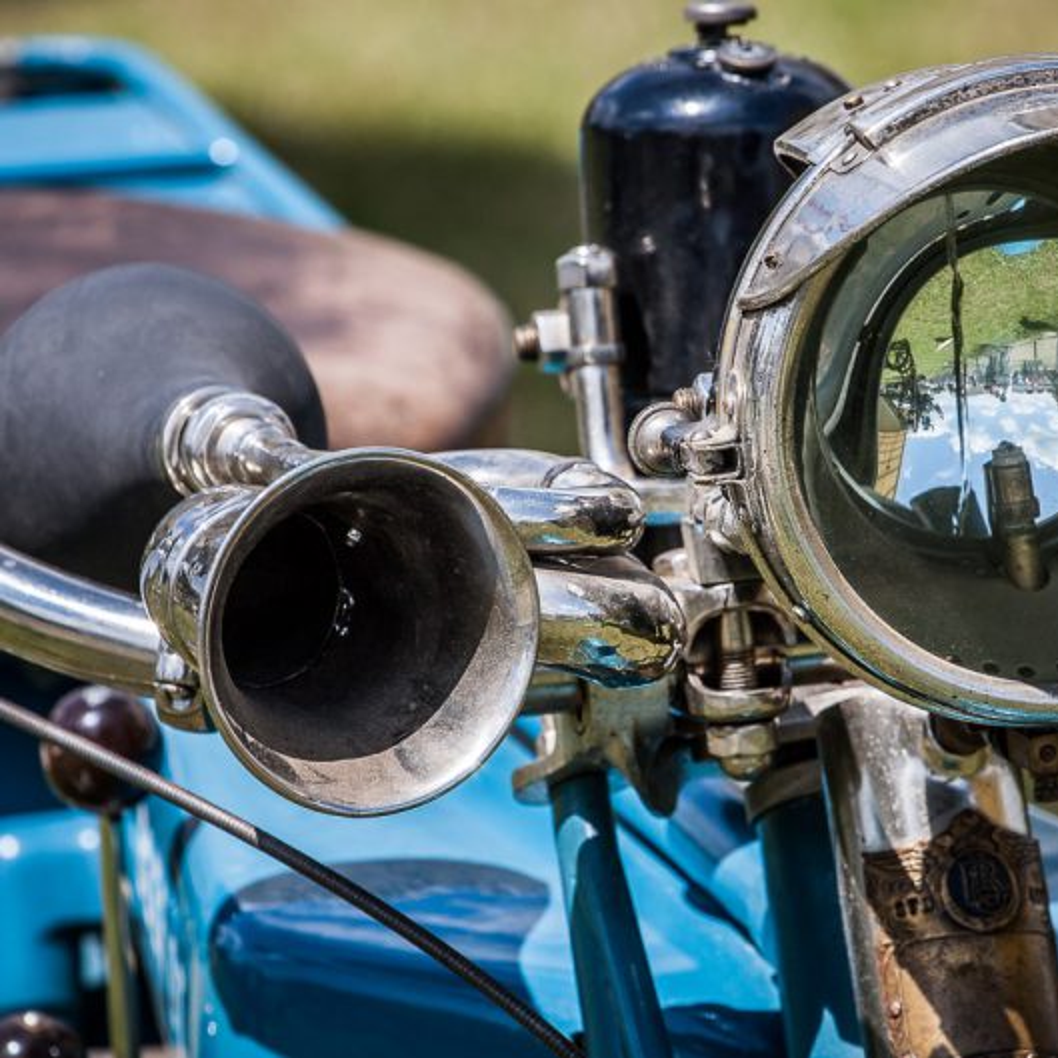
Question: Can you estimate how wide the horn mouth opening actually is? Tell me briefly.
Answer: Something like 0.092 m.

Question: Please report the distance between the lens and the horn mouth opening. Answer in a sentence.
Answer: I'd say 0.875 m.

